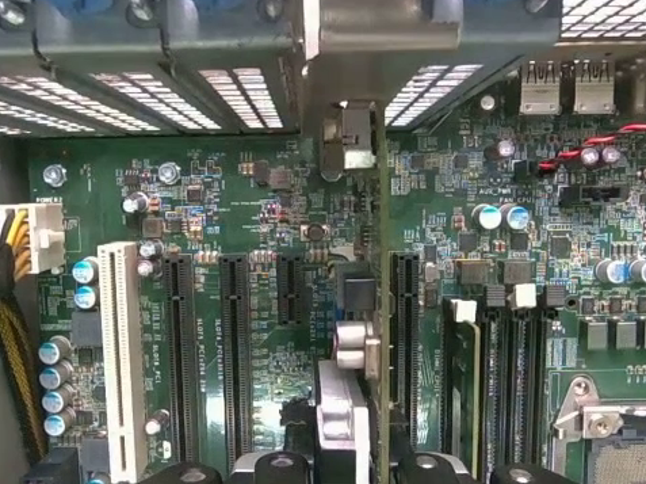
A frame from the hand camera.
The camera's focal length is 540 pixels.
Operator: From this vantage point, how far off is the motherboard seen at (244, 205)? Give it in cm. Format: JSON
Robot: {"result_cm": 19.5}
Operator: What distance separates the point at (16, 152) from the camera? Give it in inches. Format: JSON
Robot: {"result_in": 7.6}
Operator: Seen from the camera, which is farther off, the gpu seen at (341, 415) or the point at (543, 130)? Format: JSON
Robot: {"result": "point at (543, 130)"}
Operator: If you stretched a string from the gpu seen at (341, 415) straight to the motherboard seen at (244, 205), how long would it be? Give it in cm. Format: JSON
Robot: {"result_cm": 9.8}
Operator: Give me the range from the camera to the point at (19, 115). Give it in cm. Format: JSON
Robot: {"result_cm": 14.3}
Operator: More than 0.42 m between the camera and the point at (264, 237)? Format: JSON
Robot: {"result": false}
